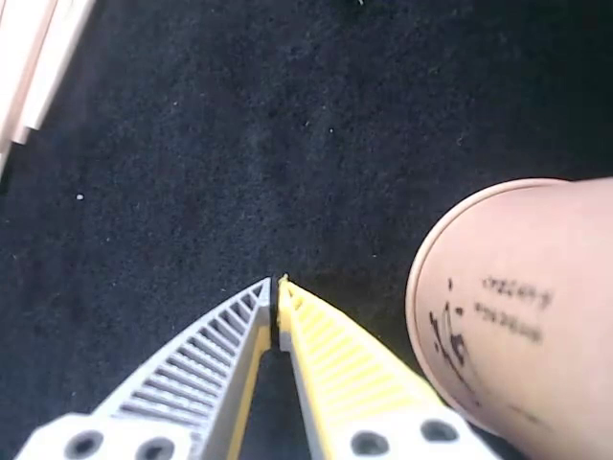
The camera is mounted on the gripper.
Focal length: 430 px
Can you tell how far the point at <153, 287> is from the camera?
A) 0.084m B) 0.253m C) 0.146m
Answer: C) 0.146m
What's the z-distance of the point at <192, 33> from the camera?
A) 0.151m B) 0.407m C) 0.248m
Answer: A) 0.151m
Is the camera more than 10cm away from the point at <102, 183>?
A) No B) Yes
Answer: B) Yes
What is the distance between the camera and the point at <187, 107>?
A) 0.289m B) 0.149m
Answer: B) 0.149m
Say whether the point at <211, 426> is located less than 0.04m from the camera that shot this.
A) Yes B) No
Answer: B) No
